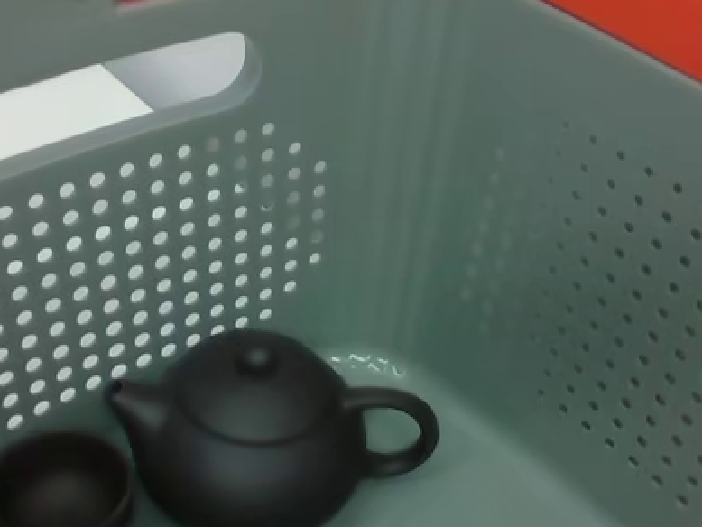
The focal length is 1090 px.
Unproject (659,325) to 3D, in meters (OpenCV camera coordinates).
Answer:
(0.090, 0.018, 0.323)

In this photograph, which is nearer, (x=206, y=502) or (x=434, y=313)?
(x=206, y=502)

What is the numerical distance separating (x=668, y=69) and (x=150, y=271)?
166 mm

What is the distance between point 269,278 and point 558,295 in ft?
0.332

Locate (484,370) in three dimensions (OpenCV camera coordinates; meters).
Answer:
(0.048, 0.039, 0.394)

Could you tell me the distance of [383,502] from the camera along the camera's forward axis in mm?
374

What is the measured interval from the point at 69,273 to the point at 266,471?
0.279ft

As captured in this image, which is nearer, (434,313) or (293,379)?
(293,379)

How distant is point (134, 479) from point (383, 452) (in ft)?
0.286

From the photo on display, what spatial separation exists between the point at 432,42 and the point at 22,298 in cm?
14.8

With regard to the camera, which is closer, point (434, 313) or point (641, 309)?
point (641, 309)

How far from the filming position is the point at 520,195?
0.349 metres

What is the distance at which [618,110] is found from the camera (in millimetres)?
308

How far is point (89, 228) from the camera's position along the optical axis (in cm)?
32.6

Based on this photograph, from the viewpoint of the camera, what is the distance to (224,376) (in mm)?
342

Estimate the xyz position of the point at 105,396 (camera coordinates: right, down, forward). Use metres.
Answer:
(-0.079, 0.042, 0.346)

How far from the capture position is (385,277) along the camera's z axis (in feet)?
1.325

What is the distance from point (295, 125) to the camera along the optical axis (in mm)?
354

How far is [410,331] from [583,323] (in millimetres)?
85

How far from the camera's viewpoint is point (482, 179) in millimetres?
361

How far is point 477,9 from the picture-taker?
33.2 centimetres
